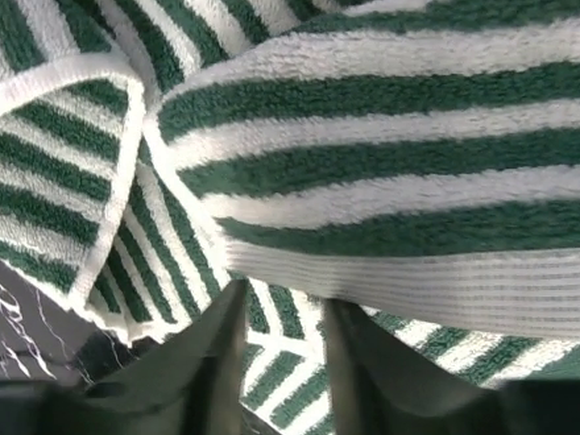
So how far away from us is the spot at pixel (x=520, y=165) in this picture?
The camera is 3.8 inches from the spot at pixel (x=520, y=165).
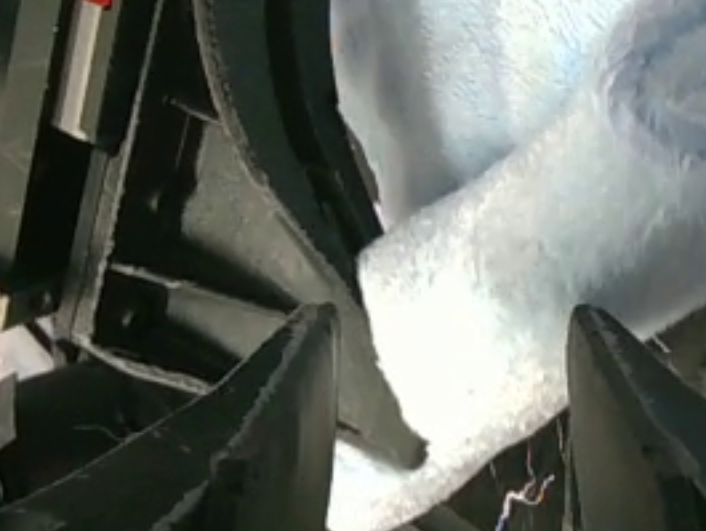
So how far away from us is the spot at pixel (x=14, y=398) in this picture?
The camera is 21.2 inches from the spot at pixel (x=14, y=398).
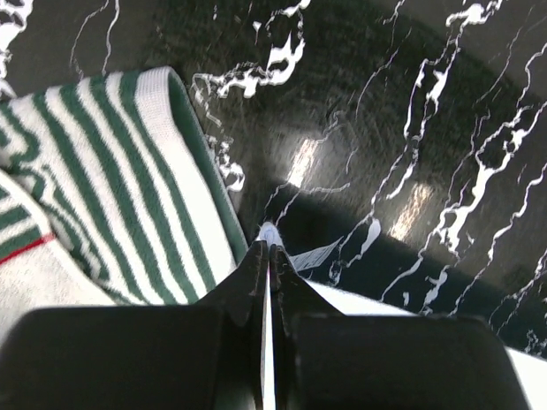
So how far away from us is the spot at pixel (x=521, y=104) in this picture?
The camera is 8.1 inches from the spot at pixel (x=521, y=104).
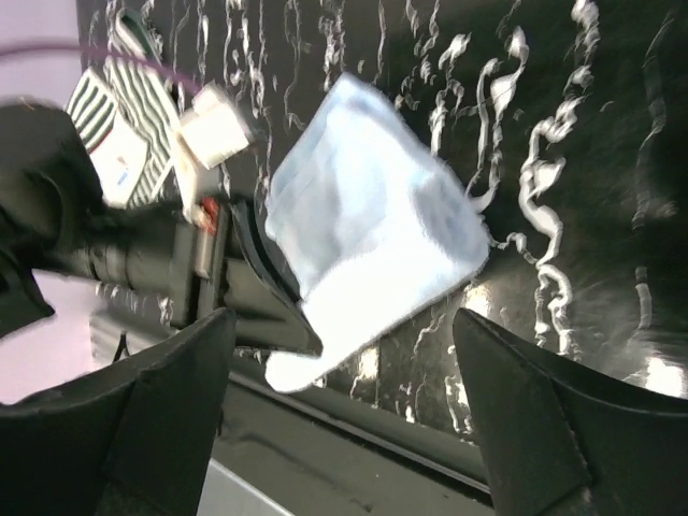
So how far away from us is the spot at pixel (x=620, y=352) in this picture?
The camera is 9.8 inches from the spot at pixel (x=620, y=352).
